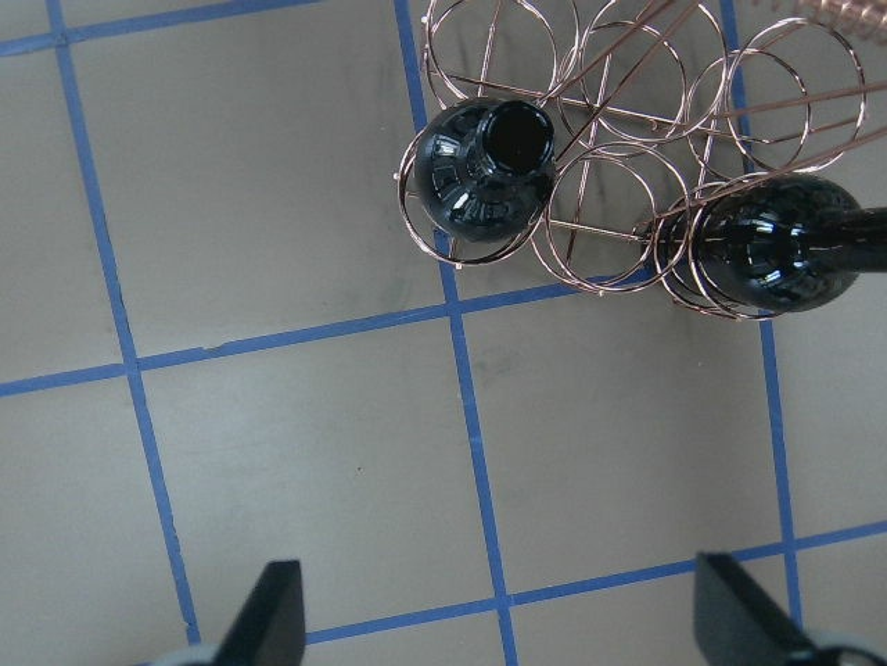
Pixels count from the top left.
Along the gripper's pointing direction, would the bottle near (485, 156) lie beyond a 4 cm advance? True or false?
True.
